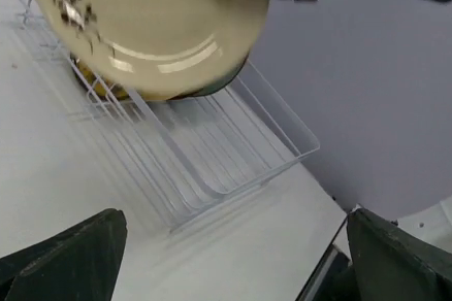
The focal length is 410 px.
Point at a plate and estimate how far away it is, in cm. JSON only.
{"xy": [164, 33], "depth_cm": 28.1}
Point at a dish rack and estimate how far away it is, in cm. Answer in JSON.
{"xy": [247, 130], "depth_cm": 78.8}
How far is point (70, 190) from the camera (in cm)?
44.5
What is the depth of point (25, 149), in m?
0.440
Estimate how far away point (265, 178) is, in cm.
69.0
